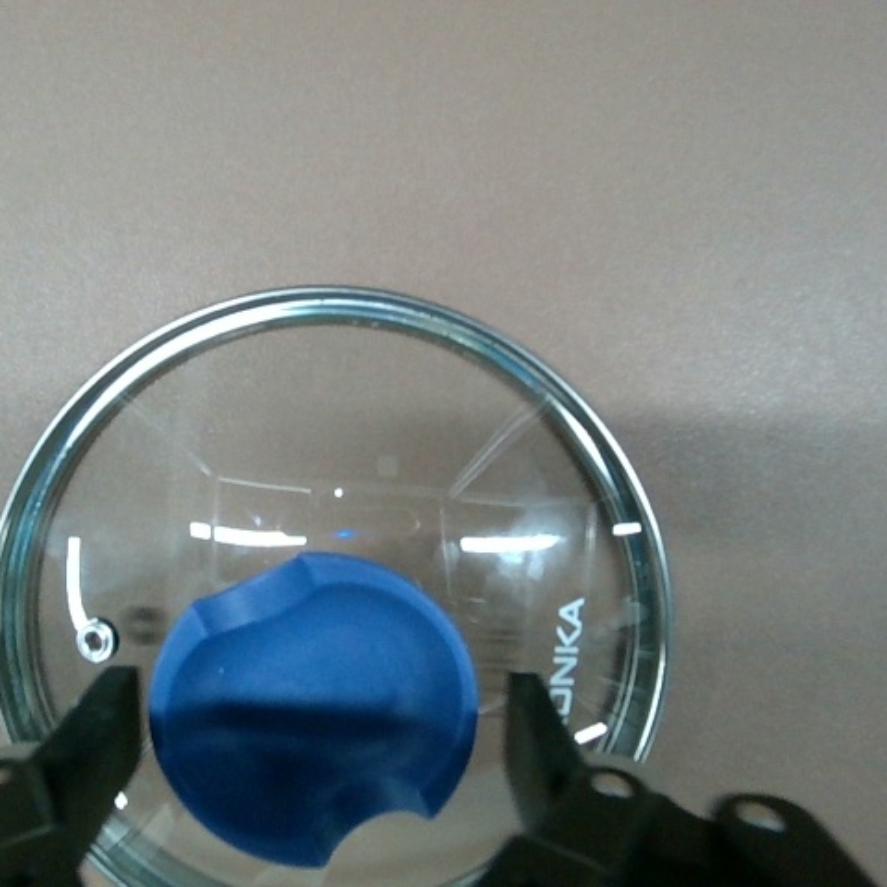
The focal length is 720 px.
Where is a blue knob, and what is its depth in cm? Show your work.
Location: (315, 688)
Edges: (164, 775), (463, 642)
Size in pixels = √((463 − 164)² + (775 − 642)²) = 327 px
True size ≈ 6.0 cm
Depth = focal length × true size ÷ size in pixels = 720 × 6.0 ÷ 327 = 13.2 cm
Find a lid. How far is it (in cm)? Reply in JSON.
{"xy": [359, 424], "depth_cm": 18.3}
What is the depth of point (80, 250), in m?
0.182
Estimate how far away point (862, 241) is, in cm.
18.1
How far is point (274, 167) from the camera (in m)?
0.180
